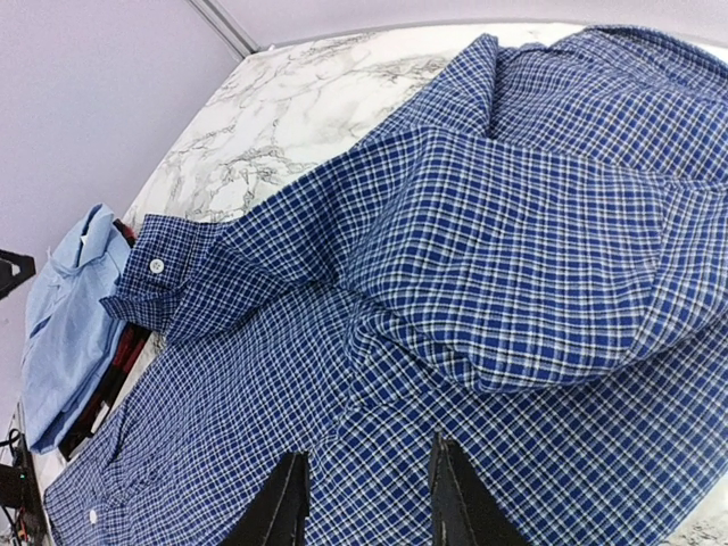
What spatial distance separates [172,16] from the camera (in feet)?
1.673

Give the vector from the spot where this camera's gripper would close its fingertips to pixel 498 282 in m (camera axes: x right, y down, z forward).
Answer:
(0.051, -0.047, 0.041)

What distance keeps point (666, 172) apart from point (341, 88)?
29.5 cm

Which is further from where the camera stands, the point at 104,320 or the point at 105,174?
the point at 105,174

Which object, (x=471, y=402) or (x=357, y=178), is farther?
(x=357, y=178)

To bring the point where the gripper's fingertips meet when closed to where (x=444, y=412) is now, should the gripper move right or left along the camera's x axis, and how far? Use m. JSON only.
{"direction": "right", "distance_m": 0.037}

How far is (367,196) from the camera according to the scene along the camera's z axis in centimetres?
19.9

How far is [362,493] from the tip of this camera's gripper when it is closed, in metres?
0.071

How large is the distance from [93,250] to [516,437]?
0.388 m

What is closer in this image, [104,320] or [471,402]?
[471,402]

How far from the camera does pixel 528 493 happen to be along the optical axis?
0.418 ft

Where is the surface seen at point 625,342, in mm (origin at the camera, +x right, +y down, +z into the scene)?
(88, 24, 105)

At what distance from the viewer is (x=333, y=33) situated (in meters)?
0.470

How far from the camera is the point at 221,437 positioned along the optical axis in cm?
20.9

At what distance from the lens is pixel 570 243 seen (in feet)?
0.462

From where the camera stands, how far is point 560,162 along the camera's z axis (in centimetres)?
16.2

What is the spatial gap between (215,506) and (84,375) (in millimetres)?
202

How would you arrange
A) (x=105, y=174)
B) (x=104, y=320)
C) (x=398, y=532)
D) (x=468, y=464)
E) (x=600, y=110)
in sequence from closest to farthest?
(x=468, y=464), (x=398, y=532), (x=600, y=110), (x=104, y=320), (x=105, y=174)

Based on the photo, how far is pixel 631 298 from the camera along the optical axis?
0.367ft

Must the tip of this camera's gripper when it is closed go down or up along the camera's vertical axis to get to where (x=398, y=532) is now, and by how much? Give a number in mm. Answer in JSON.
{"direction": "down", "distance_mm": 57}

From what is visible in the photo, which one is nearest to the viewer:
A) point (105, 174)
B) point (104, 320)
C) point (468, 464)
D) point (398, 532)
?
point (468, 464)

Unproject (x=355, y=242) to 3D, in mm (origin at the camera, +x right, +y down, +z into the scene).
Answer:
(0, -15, 207)

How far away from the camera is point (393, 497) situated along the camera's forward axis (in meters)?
0.144

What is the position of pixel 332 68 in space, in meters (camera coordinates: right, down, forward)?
(-0.024, -0.217, 0.385)

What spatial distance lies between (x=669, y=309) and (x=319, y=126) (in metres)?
0.309

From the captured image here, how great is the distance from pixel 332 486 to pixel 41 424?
310mm

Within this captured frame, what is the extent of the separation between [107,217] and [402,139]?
0.326m
